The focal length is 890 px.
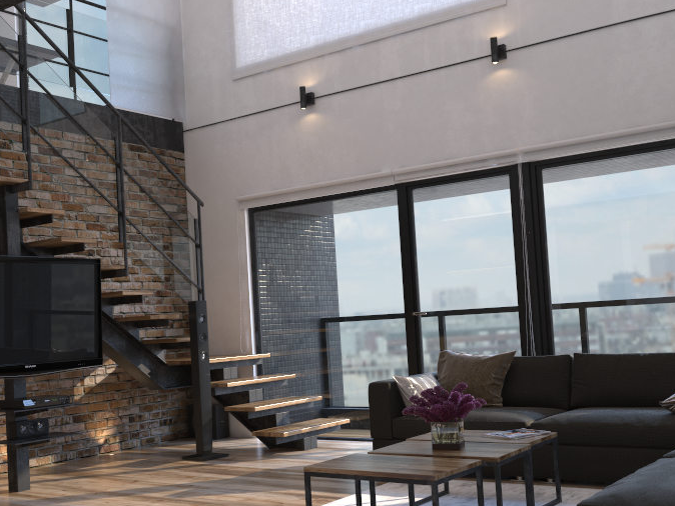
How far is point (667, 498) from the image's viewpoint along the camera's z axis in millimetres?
2818

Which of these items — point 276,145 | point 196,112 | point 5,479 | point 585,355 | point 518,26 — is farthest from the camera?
point 196,112

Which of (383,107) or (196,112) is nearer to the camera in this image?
(383,107)

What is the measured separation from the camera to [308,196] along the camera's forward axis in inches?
296

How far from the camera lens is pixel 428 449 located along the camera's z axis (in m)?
4.17

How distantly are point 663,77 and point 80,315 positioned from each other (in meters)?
4.18

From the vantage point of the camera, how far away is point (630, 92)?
6062 mm

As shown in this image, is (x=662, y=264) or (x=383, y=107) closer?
(x=662, y=264)

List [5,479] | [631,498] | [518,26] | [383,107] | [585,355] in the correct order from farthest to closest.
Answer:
1. [383,107]
2. [518,26]
3. [5,479]
4. [585,355]
5. [631,498]

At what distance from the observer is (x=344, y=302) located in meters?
7.37

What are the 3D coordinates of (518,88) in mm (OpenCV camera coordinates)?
(1298, -1184, 6509)

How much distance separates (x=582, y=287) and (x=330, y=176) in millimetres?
2267

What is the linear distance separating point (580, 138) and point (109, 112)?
3.93 m

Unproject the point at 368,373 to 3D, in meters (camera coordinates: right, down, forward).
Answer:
(0.25, 0.98, 7.22)

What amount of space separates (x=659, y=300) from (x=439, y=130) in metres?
2.04

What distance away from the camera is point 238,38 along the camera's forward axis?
8.00 meters

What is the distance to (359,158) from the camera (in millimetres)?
7255

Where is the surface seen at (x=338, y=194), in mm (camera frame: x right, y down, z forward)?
(2, -486, 7418)

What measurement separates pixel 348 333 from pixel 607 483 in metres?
2.83

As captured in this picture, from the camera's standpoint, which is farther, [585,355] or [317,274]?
[317,274]

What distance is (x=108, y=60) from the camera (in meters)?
7.61

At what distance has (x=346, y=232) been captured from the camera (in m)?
7.38

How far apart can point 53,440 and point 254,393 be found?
64.0 inches
